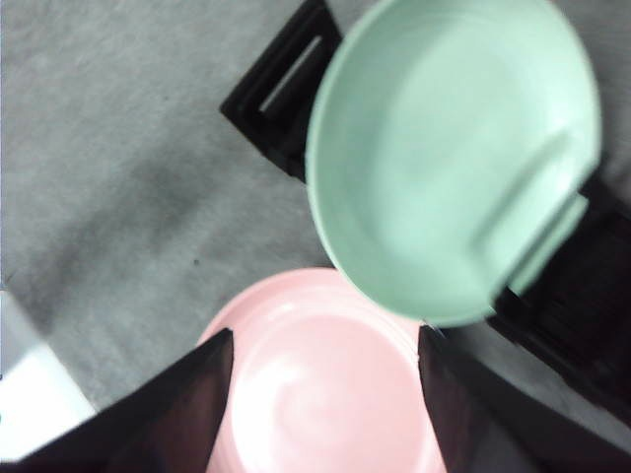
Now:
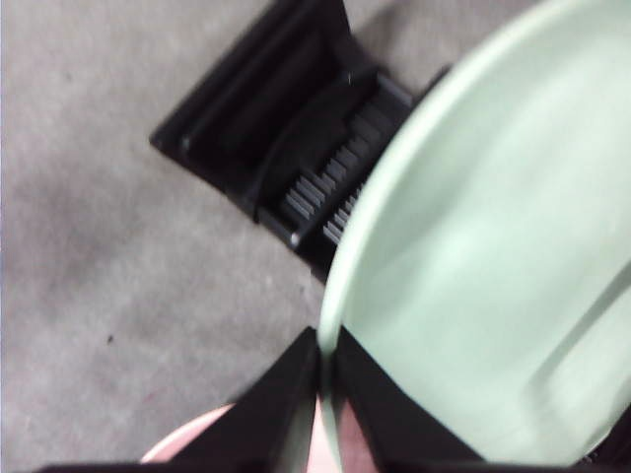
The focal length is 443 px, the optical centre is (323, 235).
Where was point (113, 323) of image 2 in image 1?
[198, 251]
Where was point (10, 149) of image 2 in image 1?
[128, 147]
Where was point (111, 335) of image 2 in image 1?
[196, 259]
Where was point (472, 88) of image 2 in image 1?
[373, 30]
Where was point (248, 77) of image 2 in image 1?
[277, 64]
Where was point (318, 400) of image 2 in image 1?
moved
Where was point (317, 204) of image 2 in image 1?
hidden
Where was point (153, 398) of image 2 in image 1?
[224, 298]
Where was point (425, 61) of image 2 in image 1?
hidden
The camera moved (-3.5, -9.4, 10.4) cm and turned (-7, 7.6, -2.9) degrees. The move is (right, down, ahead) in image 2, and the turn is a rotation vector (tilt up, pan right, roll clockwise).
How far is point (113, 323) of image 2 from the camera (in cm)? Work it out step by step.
Same point in image 1: (198, 251)
Lens distortion: small
Corrected for the turn = (198, 251) rotated by (7, -7.6, 2.9) degrees = (132, 188)
Shift in y = 188 - 323 = -135 px
Pixels from centre = 188 - 235 = -47 px
Depth = (focal length * move down - pixels from centre * move ahead) / shift = (443 * (-9.4) - (-47) * 10.4) / (-135) = (-4164.2 - (-488.8)) / (-135) = -3675.4 / (-135) = 27.2 cm
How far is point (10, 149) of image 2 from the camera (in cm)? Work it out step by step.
Same point in image 1: (128, 147)
Lens distortion: small
Corrected for the turn = (128, 147) rotated by (7, -7.6, 2.9) degrees = (51, 68)
Shift in y = 68 - 149 = -81 px
Pixels from centre = 68 - 235 = -167 px
Depth = (focal length * move down - pixels from centre * move ahead) / shift = (443 * (-9.4) - (-167) * 10.4) / (-81) = (-4164.2 - (-1736.8)) / (-81) = -2427.4 / (-81) = 30.0 cm
